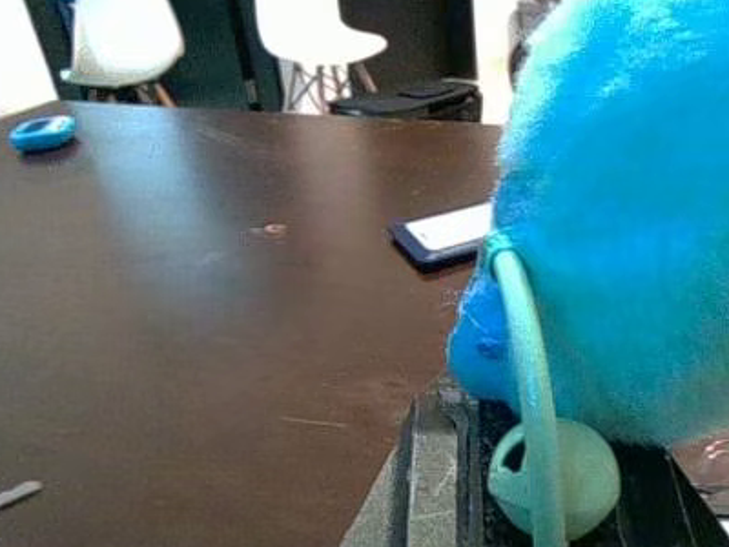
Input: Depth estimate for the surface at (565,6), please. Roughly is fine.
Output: 8 cm.
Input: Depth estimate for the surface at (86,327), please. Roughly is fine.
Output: 45 cm.
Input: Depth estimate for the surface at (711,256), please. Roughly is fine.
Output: 7 cm.
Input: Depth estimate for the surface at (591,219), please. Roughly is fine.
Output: 7 cm.
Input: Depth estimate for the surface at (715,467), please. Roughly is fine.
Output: 28 cm.
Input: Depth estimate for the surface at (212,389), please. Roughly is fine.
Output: 38 cm.
